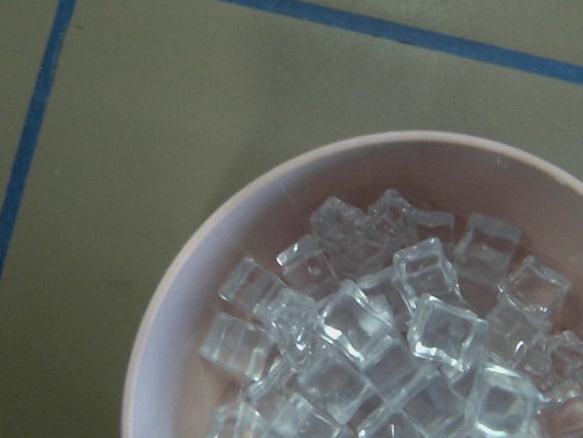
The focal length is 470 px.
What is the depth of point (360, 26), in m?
0.268
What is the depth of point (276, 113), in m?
0.266
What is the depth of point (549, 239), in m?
0.198
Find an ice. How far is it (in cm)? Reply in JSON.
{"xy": [240, 349], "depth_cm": 21.5}
